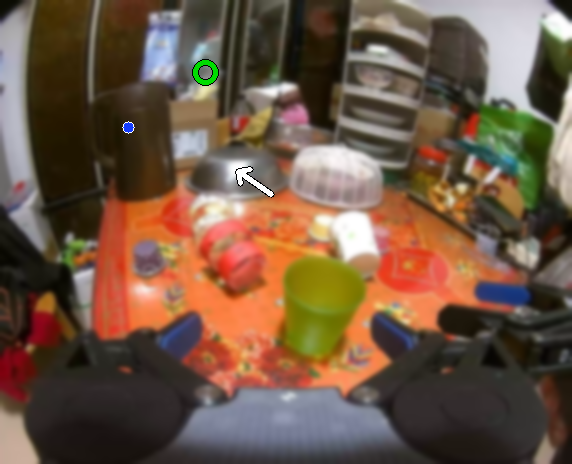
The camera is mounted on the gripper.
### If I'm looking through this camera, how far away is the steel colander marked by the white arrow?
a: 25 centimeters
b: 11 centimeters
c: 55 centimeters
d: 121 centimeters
c: 55 centimeters

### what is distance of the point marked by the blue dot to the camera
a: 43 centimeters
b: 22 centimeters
a: 43 centimeters

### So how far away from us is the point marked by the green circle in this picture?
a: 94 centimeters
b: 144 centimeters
a: 94 centimeters

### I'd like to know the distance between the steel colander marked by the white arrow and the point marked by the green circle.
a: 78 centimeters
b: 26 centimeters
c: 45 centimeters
a: 78 centimeters

